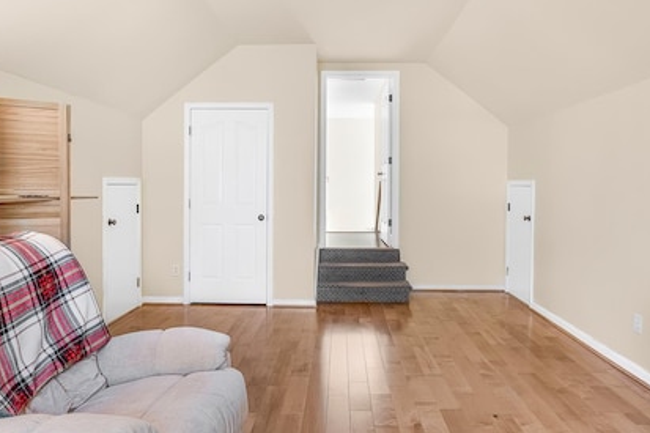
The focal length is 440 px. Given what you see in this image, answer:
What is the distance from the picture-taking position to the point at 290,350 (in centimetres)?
336

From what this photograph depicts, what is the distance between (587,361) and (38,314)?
11.0 feet

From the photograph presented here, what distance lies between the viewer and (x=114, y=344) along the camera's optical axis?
6.27ft

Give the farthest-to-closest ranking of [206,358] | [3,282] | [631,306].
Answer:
[631,306] > [206,358] > [3,282]

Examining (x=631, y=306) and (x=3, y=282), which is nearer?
(x=3, y=282)

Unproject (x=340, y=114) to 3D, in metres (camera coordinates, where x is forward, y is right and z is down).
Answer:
(8.10, 0.30, -1.92)

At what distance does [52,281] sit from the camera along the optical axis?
174 cm

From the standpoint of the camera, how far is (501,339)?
11.7 ft

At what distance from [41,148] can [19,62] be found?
75 centimetres

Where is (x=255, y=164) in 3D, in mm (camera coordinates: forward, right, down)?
(4413, -697, -533)

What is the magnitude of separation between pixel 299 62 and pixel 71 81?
2037 millimetres

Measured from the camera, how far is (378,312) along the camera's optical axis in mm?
4335

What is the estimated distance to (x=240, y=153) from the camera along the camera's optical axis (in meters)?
4.41

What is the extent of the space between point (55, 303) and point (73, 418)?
63 centimetres

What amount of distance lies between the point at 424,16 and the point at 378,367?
2753mm

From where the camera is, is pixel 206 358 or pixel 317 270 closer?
pixel 206 358

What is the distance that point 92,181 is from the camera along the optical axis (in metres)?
3.71

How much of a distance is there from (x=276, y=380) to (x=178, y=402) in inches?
54.3

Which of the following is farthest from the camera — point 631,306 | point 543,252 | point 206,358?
point 543,252

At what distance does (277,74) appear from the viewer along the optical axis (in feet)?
14.2

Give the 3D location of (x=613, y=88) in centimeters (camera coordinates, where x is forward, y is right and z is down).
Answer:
(303, 203, -90)

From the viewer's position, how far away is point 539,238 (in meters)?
4.29

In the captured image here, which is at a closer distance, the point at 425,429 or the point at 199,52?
the point at 425,429
